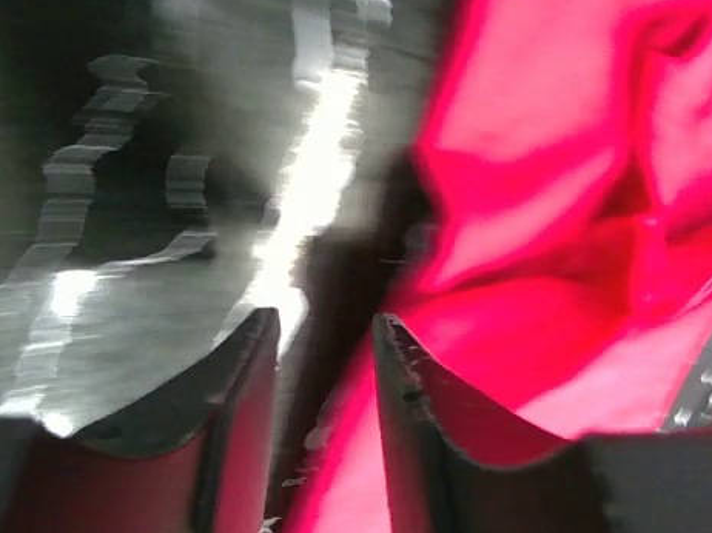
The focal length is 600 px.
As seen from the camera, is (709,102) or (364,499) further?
(364,499)

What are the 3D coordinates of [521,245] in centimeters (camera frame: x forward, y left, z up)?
(20.5, -5.6, 0.7)

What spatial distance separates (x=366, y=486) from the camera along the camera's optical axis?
245 mm

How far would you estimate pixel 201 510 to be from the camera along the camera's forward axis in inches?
2.43

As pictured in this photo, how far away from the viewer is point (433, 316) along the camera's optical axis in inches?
7.75

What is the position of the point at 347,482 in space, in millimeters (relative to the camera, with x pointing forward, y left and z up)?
(237, 4, -85)

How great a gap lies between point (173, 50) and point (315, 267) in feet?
0.240

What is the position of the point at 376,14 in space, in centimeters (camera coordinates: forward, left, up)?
(14.1, -0.5, 6.0)

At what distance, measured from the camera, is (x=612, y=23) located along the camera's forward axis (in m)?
0.178

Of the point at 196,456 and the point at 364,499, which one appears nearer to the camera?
the point at 196,456

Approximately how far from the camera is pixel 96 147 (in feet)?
0.406

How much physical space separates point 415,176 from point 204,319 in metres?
0.072

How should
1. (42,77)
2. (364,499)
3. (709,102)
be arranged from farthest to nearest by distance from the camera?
(364,499), (709,102), (42,77)

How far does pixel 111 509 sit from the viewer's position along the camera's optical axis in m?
0.045

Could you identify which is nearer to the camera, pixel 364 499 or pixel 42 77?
pixel 42 77

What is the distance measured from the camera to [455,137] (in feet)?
0.567

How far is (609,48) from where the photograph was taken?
184 mm

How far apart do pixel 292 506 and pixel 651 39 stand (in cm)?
20.6

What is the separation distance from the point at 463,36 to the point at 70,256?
112 mm

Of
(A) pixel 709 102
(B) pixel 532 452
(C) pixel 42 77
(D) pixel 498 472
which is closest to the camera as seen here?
(D) pixel 498 472

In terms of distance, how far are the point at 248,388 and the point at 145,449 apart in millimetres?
30

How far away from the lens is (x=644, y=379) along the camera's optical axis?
0.969 feet

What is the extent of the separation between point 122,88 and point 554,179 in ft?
0.450
